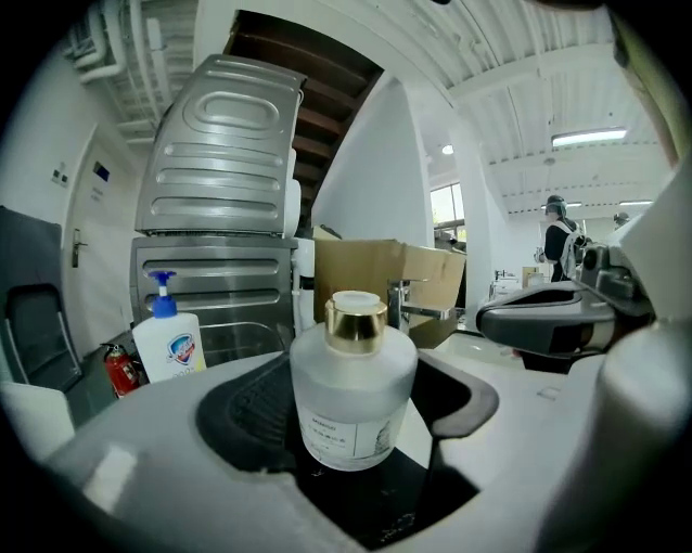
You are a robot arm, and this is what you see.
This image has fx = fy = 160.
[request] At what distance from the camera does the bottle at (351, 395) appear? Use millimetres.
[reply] 56 millimetres
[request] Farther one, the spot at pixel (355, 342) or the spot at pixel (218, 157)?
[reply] The spot at pixel (218, 157)
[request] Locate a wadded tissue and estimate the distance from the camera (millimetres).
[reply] Not in the image
